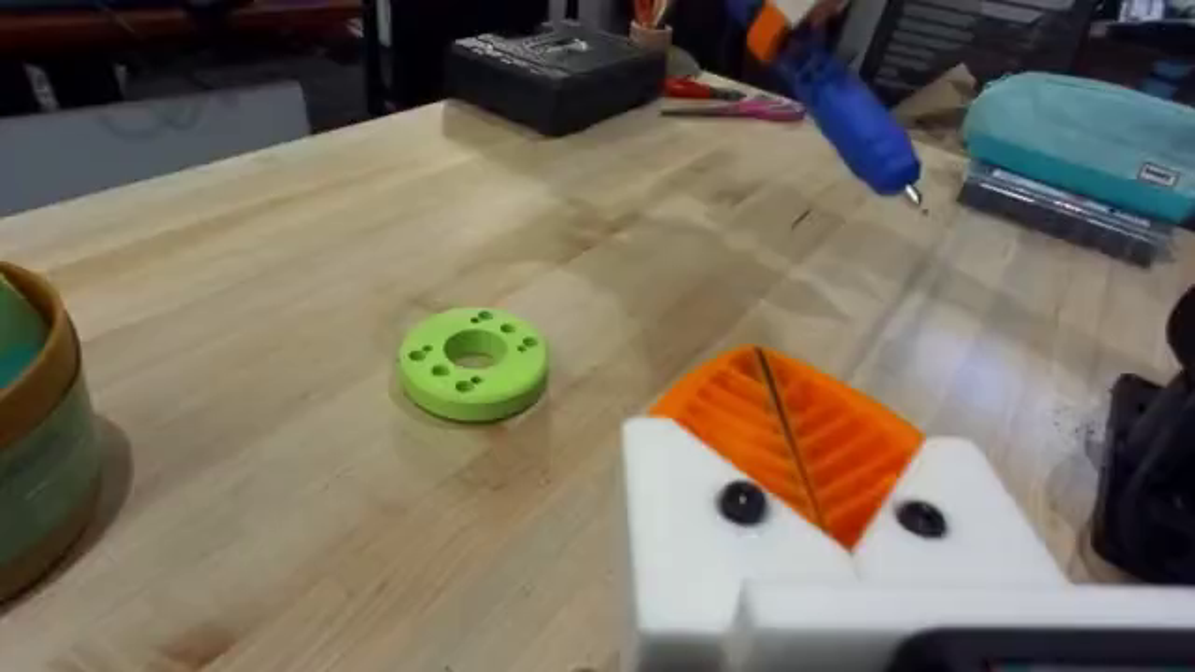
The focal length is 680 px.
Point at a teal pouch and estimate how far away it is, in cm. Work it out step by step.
Location: (1089, 137)
Opposite edges: (1072, 191), (1104, 84)
Size in pixels = sqrt((1104 - 1072)^2 + (191 - 84)^2) = 112 px
Actual size: about 11.2 cm
Distance from the camera = focal length * actual size / size in pixels = 680 * 11.2 / 112 = 68.0 cm
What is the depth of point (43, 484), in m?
0.264
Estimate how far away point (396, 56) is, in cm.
270.5
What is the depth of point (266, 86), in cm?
146.1
